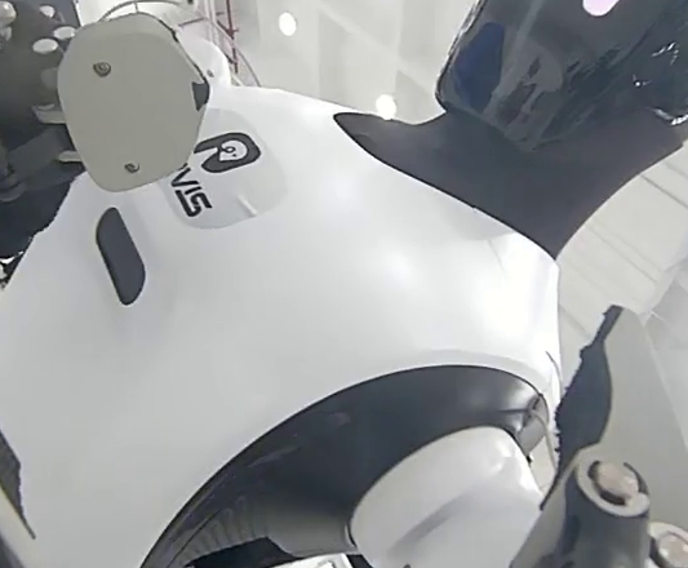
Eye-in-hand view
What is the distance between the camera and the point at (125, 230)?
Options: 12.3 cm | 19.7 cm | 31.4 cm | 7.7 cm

31.4 cm

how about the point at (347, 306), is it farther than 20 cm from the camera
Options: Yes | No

Yes

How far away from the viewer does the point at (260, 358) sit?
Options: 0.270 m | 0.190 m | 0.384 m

0.270 m

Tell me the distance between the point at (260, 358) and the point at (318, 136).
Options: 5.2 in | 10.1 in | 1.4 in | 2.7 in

5.2 in

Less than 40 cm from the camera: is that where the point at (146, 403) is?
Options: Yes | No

Yes

